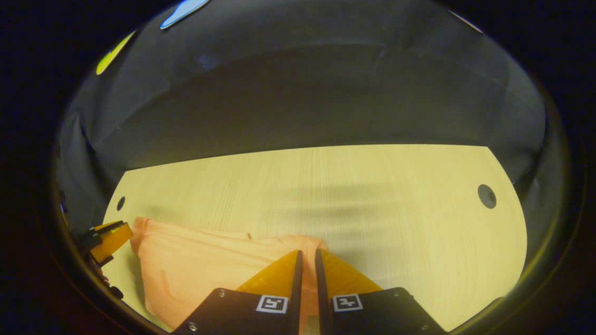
From the viewpoint of this shot, is the shirt at (197,260) under 0.13 m away? Yes or no? Answer: No
From the viewpoint of this shot, is the spot at pixel (301,132) under 0.2 m away? Yes or no? Answer: No
From the viewpoint of this shot, is the spot at pixel (397,68) under 0.097 m away? Yes or no? Answer: No
